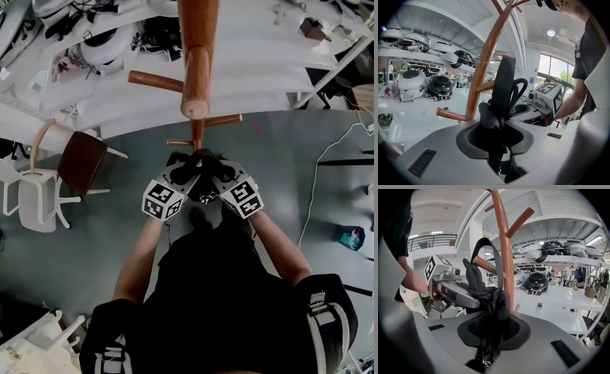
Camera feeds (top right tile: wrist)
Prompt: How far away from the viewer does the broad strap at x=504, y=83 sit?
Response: 8.0 cm

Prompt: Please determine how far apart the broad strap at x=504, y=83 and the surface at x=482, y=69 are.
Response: 8.9 cm

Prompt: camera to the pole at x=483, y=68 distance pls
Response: 13.7 cm

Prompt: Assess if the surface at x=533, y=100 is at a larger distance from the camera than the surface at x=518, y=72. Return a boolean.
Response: False

